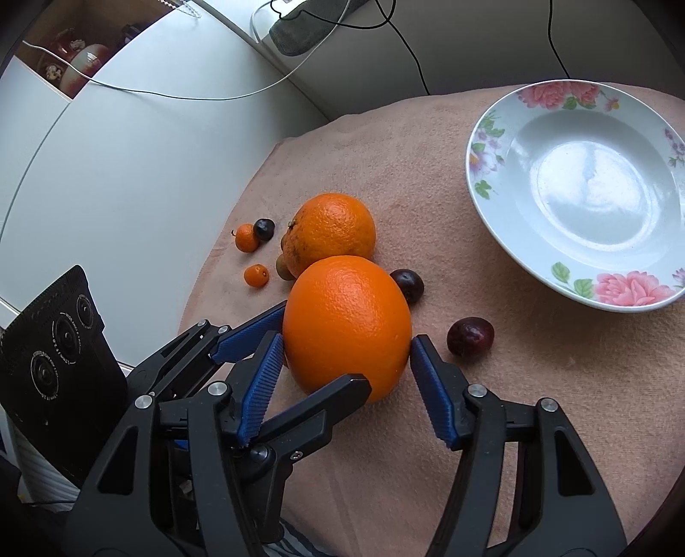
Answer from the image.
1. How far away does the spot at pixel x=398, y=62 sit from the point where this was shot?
12.6 in
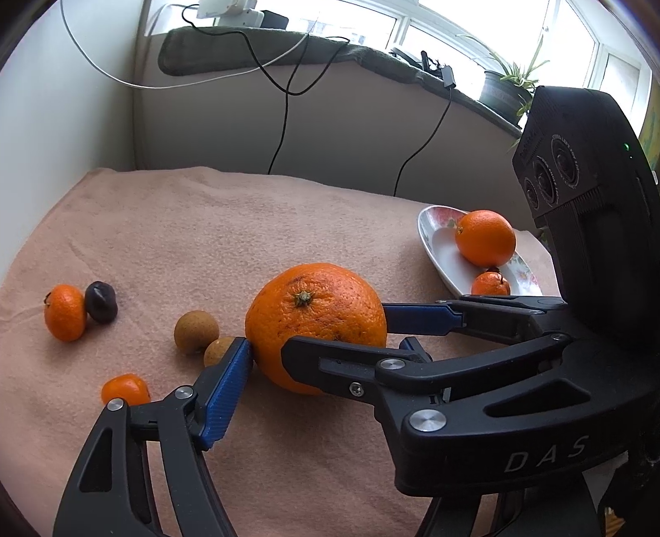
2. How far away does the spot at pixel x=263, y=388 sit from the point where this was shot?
4.9 in
